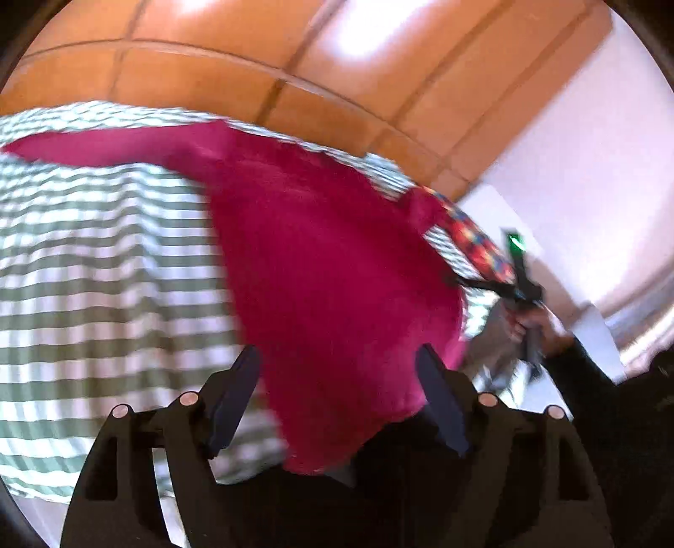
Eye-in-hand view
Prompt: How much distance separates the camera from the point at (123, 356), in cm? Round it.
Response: About 14 cm

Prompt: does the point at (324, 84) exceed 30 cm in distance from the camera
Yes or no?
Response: Yes

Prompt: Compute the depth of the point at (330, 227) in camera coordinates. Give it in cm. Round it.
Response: About 34 cm

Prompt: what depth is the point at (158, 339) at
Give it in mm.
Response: About 164 mm

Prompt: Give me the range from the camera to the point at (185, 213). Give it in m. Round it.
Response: About 0.26 m

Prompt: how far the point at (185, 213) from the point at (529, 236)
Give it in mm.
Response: About 1381 mm

